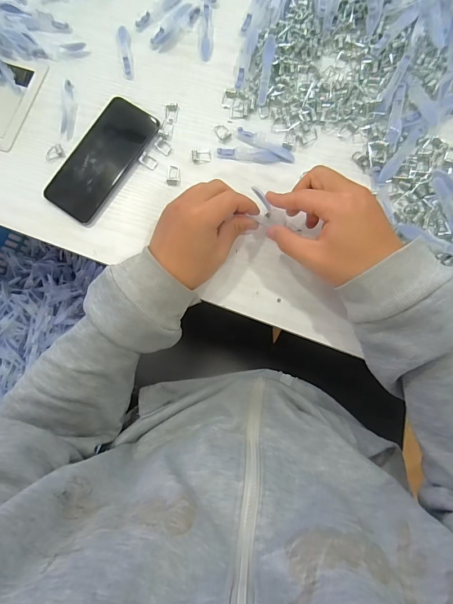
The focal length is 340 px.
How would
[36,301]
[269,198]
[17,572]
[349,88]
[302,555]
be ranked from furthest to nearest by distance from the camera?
[36,301] → [349,88] → [269,198] → [302,555] → [17,572]

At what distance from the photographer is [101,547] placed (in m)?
0.24

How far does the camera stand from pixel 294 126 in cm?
40.3

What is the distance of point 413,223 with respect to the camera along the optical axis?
378 millimetres

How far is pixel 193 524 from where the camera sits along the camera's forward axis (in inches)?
11.37

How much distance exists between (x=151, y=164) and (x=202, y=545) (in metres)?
0.40

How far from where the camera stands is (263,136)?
1.314ft

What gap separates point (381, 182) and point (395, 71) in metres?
0.13

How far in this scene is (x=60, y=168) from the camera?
1.365 feet

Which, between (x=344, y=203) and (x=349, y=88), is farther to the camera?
(x=349, y=88)

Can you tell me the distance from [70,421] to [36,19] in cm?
53.6

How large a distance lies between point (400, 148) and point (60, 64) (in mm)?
452

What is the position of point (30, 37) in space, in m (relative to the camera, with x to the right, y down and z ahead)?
(-0.269, -0.362, 0.437)

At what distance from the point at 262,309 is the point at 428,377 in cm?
17.2

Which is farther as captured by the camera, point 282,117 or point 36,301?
point 36,301

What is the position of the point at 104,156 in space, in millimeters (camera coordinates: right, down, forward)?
(-155, -185, 413)

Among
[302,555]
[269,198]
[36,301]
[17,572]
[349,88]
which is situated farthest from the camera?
[36,301]

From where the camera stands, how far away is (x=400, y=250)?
30.2 cm

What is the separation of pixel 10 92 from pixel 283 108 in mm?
364

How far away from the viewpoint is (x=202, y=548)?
28.1 centimetres

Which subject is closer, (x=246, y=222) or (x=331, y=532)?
(x=331, y=532)

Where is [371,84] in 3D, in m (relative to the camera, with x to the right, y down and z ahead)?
(0.174, -0.264, 0.399)

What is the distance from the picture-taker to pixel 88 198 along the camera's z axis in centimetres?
40.7
